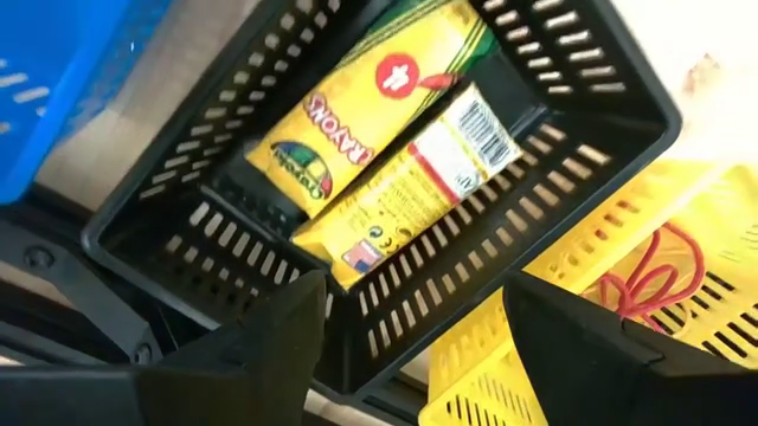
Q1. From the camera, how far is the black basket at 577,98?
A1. 13.6 centimeters

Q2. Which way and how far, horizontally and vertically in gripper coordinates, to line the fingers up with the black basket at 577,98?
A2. right by 5.9 centimeters and up by 4.9 centimeters

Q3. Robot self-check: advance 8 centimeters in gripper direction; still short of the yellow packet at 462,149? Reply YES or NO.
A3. NO

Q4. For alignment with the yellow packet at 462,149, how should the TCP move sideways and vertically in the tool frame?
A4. right by 1.8 centimeters and up by 3.1 centimeters

